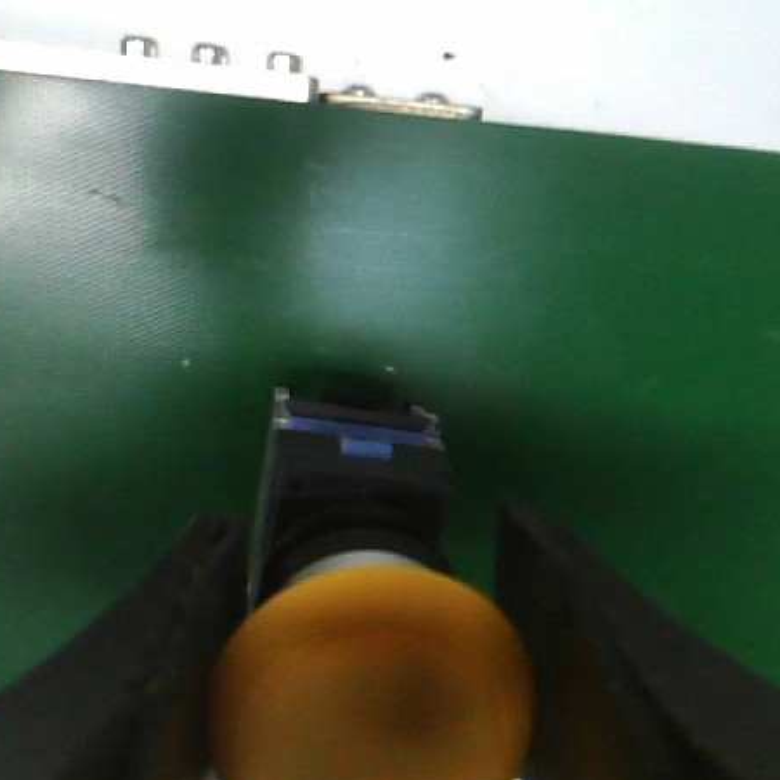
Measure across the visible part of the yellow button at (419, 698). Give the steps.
Real span ≈ 3.8 cm
Edges: (214, 698), (533, 698)
Span in pixels = 533 - 214 = 319 px
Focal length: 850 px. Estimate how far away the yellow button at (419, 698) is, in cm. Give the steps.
Distance from the camera = focal length * real span / span in pixels = 850 * 3.8 / 319 = 10.1 cm
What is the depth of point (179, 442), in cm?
17.7
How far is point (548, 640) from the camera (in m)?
0.105
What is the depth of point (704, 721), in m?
0.070
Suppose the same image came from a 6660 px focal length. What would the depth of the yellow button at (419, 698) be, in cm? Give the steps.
Distance from the camera = focal length * real span / span in pixels = 6660 * 3.8 / 319 = 79.3 cm
